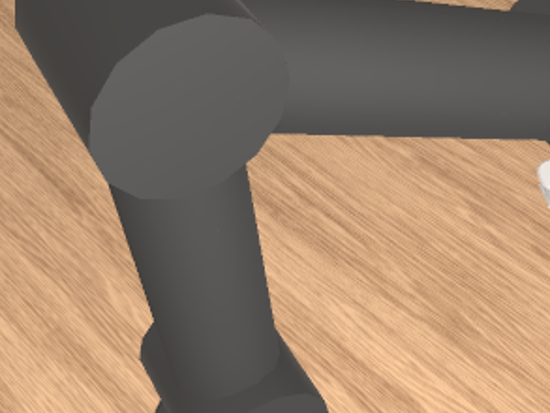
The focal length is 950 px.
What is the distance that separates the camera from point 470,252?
0.97m

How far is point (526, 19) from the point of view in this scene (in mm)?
606

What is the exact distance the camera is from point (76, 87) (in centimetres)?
44.6

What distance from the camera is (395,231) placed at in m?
0.99

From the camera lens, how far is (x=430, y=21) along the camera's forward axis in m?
0.56

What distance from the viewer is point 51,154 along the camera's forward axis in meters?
1.08

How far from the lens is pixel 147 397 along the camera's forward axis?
852mm

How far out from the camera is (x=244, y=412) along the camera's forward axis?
2.195 feet

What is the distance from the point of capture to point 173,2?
1.436ft
